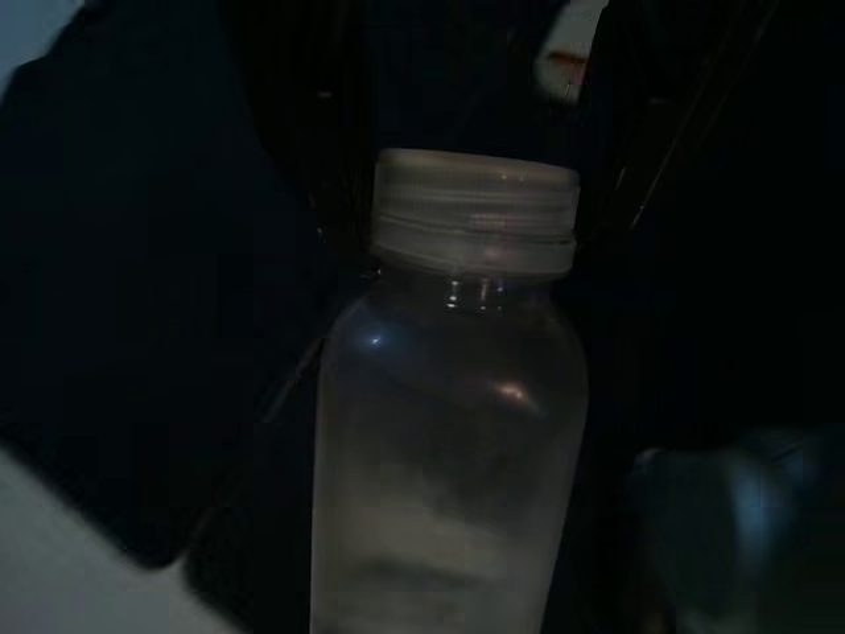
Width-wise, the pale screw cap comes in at 19 millimetres.
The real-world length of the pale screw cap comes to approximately 33 millimetres.
